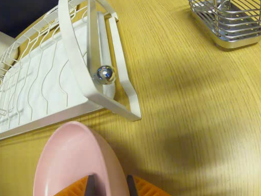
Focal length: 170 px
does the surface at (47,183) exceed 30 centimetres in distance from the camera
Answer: No
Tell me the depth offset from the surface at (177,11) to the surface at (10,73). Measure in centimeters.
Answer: 15.9
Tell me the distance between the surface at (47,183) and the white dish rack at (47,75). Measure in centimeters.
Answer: 22.4
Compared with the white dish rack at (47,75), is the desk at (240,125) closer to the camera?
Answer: Yes
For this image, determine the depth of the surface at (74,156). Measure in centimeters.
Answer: 17.9
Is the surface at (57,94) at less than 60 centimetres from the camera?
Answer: Yes
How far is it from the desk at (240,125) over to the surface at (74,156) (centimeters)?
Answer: 18.5
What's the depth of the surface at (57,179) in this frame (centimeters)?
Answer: 18.1
